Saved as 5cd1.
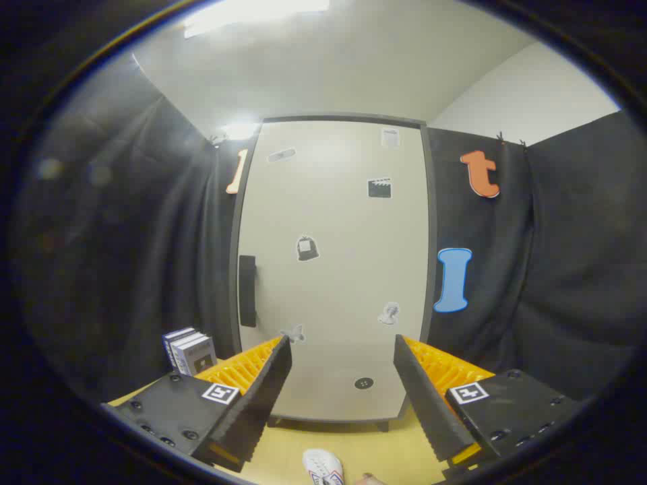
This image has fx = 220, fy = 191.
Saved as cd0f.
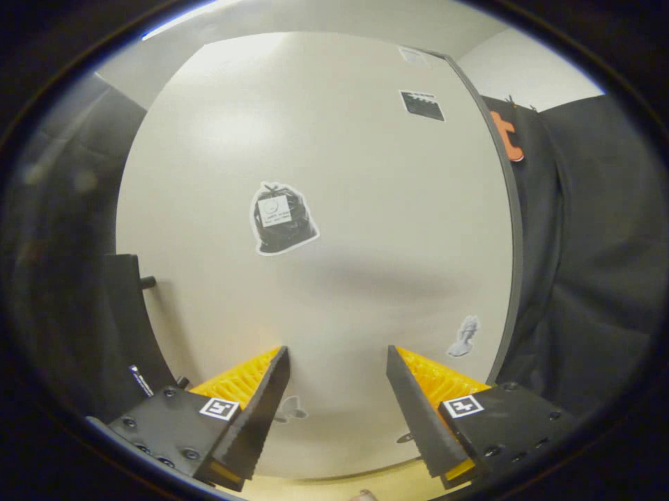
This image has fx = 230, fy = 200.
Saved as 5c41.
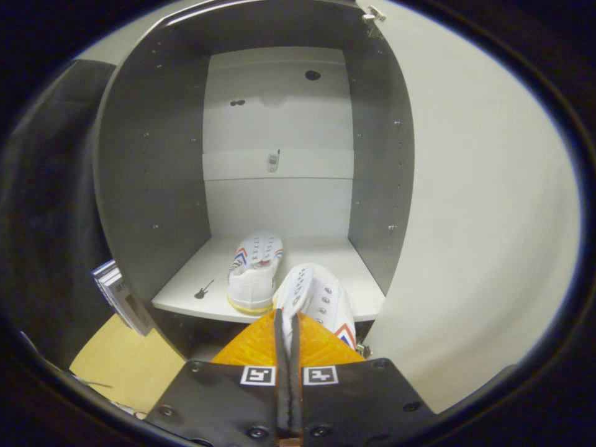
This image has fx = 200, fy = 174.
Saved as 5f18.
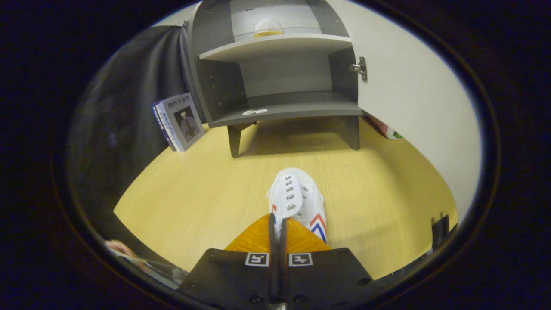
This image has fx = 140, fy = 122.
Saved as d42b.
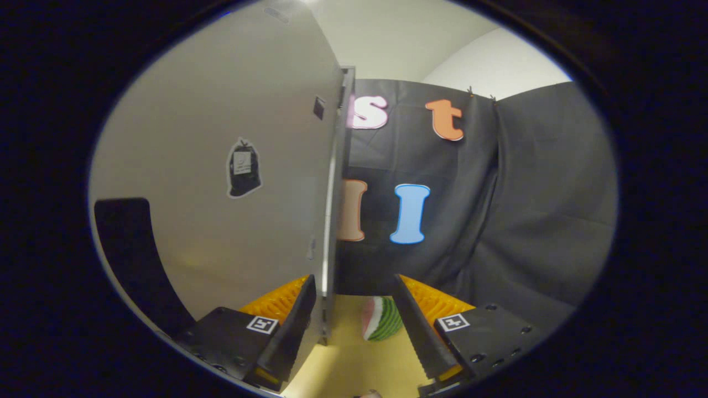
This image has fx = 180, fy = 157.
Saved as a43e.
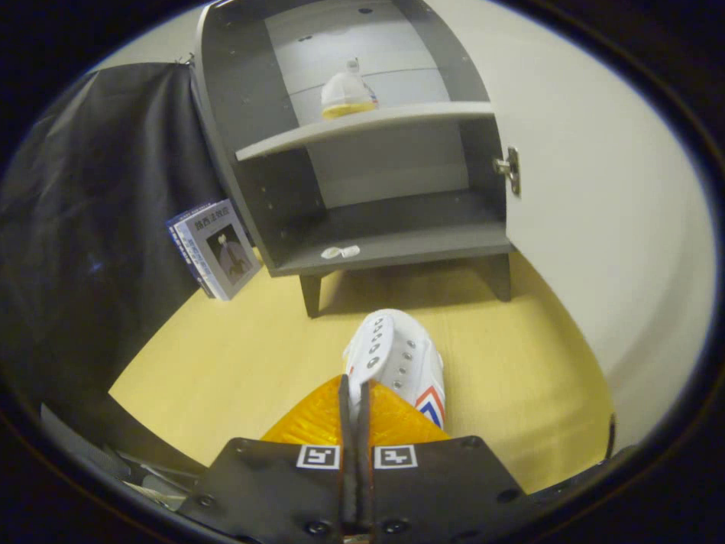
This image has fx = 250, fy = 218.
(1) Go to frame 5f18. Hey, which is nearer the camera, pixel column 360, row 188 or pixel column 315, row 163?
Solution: Pixel column 360, row 188
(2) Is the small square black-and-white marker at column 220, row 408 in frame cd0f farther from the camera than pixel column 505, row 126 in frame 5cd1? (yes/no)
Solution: No
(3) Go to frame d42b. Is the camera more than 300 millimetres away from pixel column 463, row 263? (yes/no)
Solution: Yes
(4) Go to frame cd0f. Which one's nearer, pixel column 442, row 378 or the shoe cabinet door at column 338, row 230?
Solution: Pixel column 442, row 378
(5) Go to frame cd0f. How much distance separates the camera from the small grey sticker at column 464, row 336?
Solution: 181 millimetres
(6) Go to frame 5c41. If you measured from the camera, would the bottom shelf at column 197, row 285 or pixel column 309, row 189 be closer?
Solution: The bottom shelf at column 197, row 285
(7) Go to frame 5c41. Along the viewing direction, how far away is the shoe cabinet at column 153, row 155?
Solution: 235 millimetres
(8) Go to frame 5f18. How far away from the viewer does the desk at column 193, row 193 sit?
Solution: 276 millimetres
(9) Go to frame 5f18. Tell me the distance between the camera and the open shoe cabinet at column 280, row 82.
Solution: 467 millimetres
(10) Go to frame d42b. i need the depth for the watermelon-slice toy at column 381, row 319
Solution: 473 millimetres
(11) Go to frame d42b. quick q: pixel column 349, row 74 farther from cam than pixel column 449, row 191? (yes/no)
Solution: No
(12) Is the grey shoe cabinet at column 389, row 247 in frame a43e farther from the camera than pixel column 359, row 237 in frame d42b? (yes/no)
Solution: No
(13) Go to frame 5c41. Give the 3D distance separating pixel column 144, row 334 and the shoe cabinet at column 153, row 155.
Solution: 615 millimetres
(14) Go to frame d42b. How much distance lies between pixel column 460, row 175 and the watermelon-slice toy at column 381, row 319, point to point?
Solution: 664 millimetres
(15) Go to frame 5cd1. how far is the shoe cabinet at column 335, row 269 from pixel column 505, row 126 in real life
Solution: 1299 millimetres
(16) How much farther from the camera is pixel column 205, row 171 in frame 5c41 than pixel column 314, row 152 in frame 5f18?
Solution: 87 millimetres
